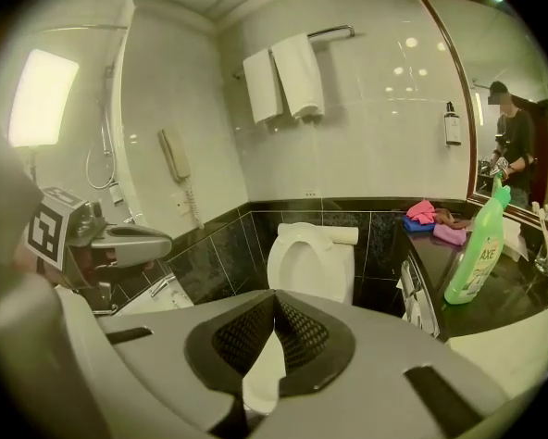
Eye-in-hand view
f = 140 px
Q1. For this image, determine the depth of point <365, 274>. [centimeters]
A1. 68.4cm.

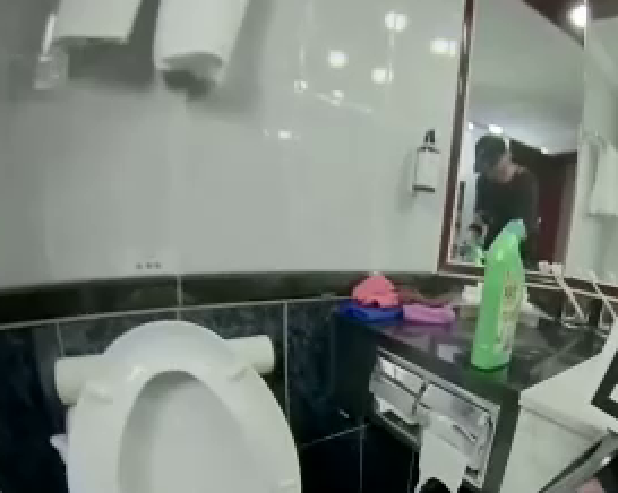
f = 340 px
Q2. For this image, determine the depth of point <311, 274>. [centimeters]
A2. 81.2cm.

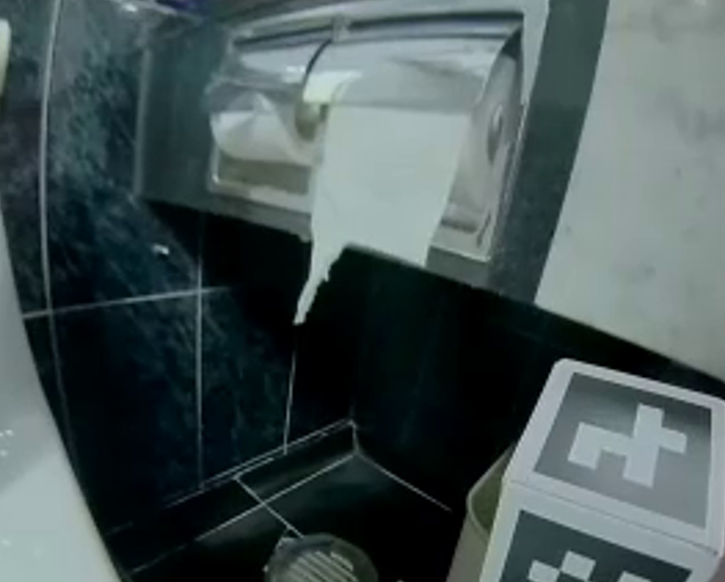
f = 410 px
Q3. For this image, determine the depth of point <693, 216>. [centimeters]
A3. 17.8cm.

